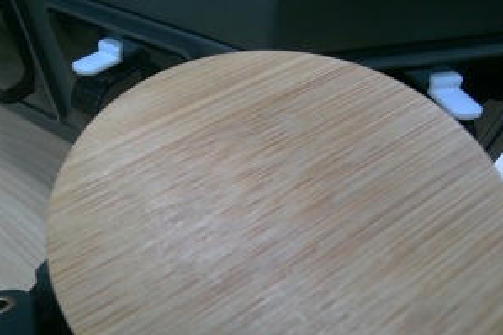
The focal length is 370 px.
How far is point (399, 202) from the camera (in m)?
0.07
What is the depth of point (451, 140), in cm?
7.7
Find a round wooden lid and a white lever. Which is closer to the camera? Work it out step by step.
Round wooden lid: at (286, 246), depth ≈ 6.5 cm
White lever: at (456, 103), depth ≈ 13.0 cm
Comparison: 6.5 < 13.0
Closer: round wooden lid
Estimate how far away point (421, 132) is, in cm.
7.8
